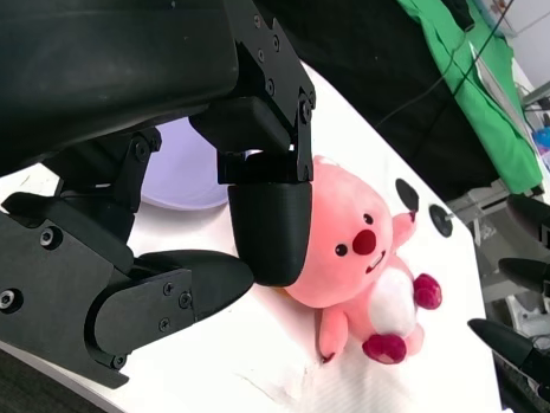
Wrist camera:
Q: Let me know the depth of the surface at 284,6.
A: Somewhere near 39.7 inches.
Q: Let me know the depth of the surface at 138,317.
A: Somewhere near 4.2 inches.
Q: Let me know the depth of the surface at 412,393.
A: Somewhere near 19.7 inches.
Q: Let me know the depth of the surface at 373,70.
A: Somewhere near 41.1 inches.
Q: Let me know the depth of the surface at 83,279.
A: Somewhere near 3.7 inches.
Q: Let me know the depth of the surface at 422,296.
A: Somewhere near 18.5 inches.
